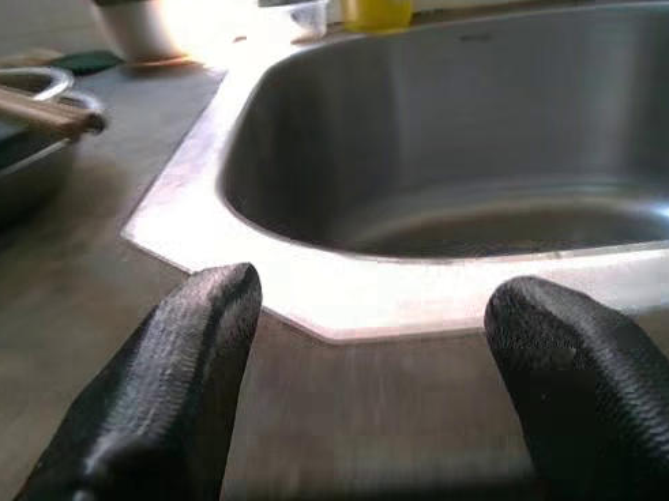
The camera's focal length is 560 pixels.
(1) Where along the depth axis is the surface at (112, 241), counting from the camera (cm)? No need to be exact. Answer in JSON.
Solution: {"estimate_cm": 20}
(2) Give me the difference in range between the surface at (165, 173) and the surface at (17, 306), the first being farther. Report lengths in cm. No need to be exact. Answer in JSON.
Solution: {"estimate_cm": 9}
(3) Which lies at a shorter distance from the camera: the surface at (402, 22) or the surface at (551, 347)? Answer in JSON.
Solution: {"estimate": "surface at (551, 347)"}
